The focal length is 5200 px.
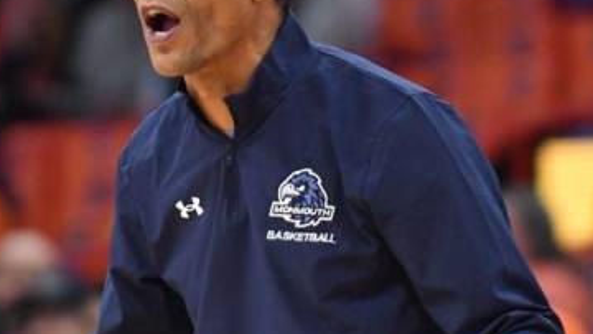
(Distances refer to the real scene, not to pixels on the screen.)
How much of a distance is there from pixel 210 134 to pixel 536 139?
14813 millimetres

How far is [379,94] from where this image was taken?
8.83 m

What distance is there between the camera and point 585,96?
24.1 metres

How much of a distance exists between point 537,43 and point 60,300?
483cm

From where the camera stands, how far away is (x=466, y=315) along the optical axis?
8.46 metres

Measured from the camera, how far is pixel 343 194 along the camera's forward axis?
28.6 ft

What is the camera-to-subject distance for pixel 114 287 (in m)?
9.56

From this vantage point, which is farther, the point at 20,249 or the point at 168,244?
the point at 20,249

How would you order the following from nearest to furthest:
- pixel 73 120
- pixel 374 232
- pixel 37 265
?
pixel 374 232
pixel 37 265
pixel 73 120

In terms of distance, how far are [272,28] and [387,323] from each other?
0.66m

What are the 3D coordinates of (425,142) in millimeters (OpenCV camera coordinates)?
(215, -41, 8652)

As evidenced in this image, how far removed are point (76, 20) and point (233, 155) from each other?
57.7 feet

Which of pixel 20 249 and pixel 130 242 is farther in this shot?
pixel 20 249

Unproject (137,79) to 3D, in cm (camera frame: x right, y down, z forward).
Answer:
(-78, -43, 2564)

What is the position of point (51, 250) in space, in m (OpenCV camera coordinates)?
(-1.06, 0.36, 22.49)

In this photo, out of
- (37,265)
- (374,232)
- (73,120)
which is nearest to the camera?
(374,232)

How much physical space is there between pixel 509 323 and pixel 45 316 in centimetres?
1140

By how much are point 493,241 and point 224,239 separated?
59 cm

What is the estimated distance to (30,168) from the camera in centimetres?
2513

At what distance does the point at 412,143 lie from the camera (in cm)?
865

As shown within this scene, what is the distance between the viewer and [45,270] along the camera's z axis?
839 inches

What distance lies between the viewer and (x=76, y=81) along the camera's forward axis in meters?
26.2

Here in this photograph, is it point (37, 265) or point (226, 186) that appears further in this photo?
point (37, 265)
